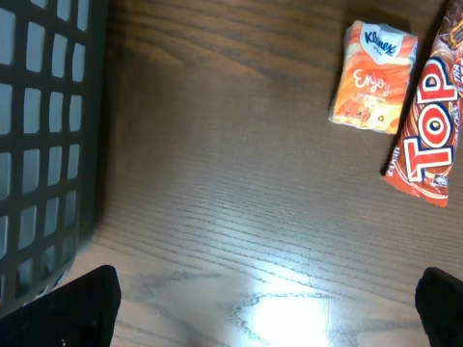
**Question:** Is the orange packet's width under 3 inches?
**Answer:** Yep.

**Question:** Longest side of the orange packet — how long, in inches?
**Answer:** 3.0 inches.

